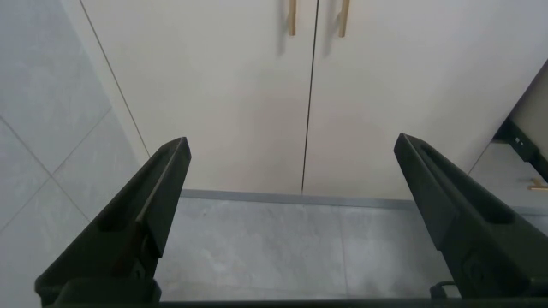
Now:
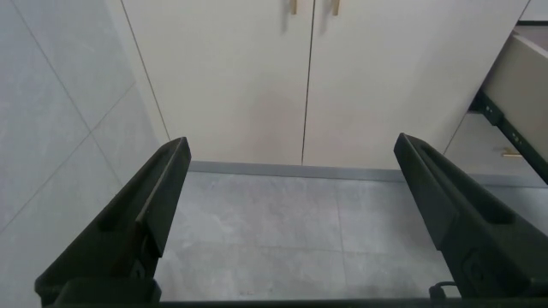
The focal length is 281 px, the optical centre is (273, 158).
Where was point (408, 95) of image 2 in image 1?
[424, 123]
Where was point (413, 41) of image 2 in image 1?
[434, 64]
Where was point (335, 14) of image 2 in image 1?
[341, 35]
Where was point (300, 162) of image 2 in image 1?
[301, 192]
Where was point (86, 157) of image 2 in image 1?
[45, 207]
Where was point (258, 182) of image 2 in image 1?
[253, 210]
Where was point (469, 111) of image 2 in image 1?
[494, 140]
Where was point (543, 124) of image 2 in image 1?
out of view
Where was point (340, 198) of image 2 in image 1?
[344, 229]
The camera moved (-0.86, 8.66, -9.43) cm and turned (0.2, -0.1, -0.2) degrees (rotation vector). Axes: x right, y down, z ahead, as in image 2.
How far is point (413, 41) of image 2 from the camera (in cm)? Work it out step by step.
Same point in image 1: (434, 64)
Lens distortion: small
With the camera's turn undone = (434, 64) rotated by (-0.2, 0.1, 0.2) degrees = (435, 66)
Shift in y = 66 - 41 = 25 px
Pixels from centre = 66 - 158 = -92 px
Depth = (focal length · move down - pixels from centre · move ahead) / shift = (281 · 8.66 - (-92) · (-9.43)) / 25 = (2433.46 - 867.56) / 25 = 1565.9 / 25 = 62.6 cm
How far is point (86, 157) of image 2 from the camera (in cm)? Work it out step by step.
Same point in image 1: (45, 207)
Lens distortion: small
With the camera's turn undone = (45, 207) rotated by (-0.2, 0.1, 0.2) degrees = (46, 207)
Shift in y = 207 - 157 = 50 px
Pixels from centre = 207 - 158 = 49 px
Depth = (focal length · move down - pixels from centre · move ahead) / shift = (281 · 8.66 - 49 · (-9.43)) / 50 = (2433.46 - (-462.07)) / 50 = 2895.53 / 50 = 57.9 cm
